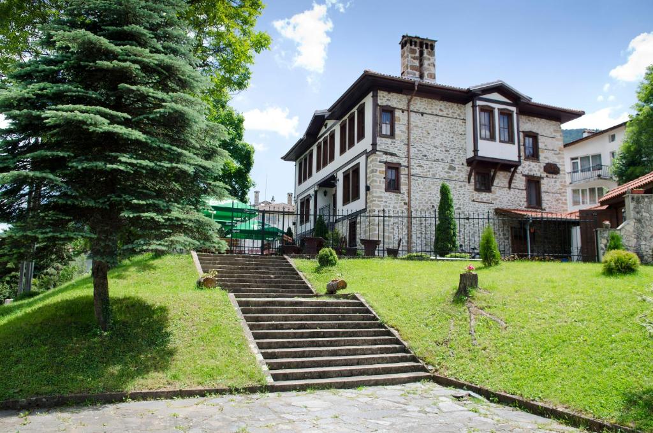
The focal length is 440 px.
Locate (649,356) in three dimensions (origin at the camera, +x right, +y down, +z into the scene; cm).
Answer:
(472, 204, 648)

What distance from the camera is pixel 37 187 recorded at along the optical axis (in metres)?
7.24

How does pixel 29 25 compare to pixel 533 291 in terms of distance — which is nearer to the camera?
pixel 533 291

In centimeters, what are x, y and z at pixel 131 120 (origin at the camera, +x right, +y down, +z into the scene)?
(-352, -174, 801)

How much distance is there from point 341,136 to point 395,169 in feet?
15.9

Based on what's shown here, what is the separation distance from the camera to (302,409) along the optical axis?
594 cm

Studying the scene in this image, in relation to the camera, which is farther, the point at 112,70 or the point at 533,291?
the point at 533,291

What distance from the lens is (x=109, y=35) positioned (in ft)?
27.3

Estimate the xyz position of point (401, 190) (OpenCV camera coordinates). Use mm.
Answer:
(3362, -1145, 19906)

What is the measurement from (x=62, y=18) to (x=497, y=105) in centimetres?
1873

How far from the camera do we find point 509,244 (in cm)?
2123

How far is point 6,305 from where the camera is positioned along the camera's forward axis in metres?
12.5

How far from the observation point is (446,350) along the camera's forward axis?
8.29 meters

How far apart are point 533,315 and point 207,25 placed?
41.6 ft

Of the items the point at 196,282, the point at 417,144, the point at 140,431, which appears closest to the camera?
the point at 140,431

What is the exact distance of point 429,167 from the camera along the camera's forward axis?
20.5 metres

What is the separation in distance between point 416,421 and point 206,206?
5.53 m

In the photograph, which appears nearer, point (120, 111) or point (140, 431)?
point (140, 431)

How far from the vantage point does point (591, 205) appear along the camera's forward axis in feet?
118

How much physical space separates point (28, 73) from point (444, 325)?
9068 millimetres

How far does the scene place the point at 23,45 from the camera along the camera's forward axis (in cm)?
1243

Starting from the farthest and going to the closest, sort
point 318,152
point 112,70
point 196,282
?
point 318,152, point 196,282, point 112,70

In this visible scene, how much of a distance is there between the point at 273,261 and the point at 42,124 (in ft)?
27.6
